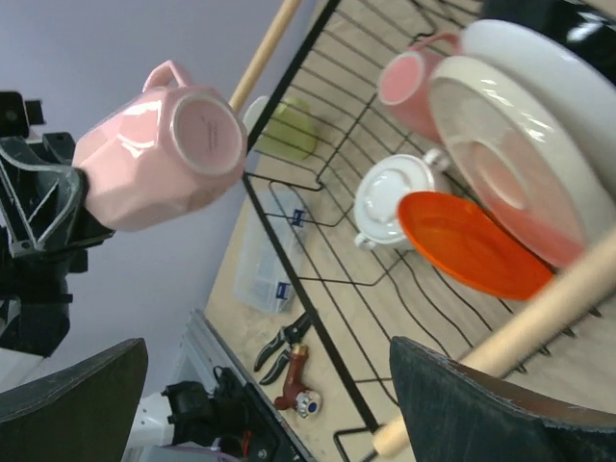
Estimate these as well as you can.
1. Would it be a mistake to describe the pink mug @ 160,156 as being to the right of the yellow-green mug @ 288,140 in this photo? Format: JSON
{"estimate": "yes"}
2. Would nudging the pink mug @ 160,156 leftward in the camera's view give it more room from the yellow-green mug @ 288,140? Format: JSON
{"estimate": "yes"}
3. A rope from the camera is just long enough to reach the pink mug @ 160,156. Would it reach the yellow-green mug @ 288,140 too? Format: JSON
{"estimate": "no"}
